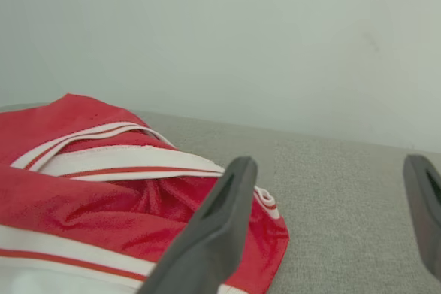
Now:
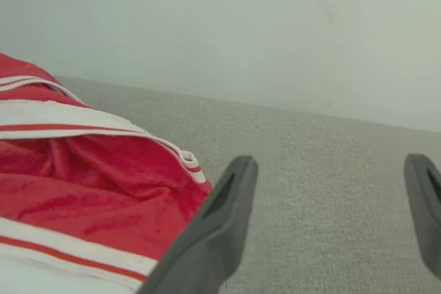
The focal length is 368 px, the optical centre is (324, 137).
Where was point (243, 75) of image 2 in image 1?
[288, 102]
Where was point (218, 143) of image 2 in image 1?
[279, 176]
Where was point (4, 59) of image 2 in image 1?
[101, 105]
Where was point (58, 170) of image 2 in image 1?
[153, 206]
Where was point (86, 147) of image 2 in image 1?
[177, 186]
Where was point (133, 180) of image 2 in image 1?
hidden
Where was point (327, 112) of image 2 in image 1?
[367, 136]
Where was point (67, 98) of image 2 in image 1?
[161, 142]
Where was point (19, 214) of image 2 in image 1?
[123, 247]
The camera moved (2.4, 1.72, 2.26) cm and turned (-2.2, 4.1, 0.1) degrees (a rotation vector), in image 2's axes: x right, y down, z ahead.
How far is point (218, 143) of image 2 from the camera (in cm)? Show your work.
Same point in image 1: (279, 176)
Lens distortion: small
Without the rotation = (279, 176) rotated by (2.2, -4.1, -0.1) degrees = (252, 162)
Parallax in x = 252 - 218 = 34 px
Pixels from centre = 252 - 324 = -72 px
Depth = (focal length * move right - pixels from centre * move ahead) / parallax = (368 * 2.4 - (-72) * 2.26) / 34 = (883.2 - (-162.72)) / 34 = 1045.92 / 34 = 30.8 cm
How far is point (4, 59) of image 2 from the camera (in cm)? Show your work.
Same point in image 1: (101, 105)
Lens distortion: too large to triangulate
Depth by eye ~ 22.1 cm
